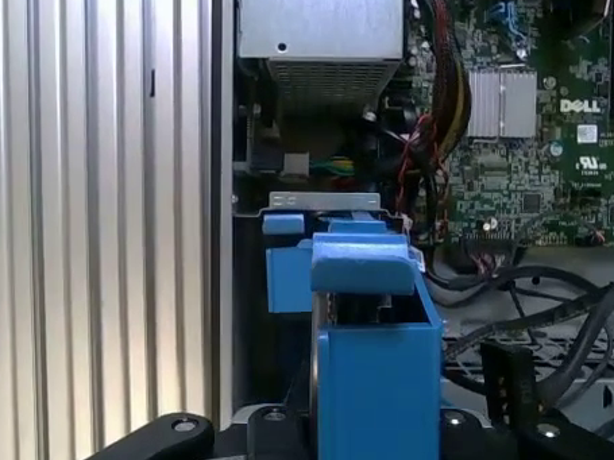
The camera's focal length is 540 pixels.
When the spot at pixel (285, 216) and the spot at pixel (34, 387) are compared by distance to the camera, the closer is the spot at pixel (285, 216).
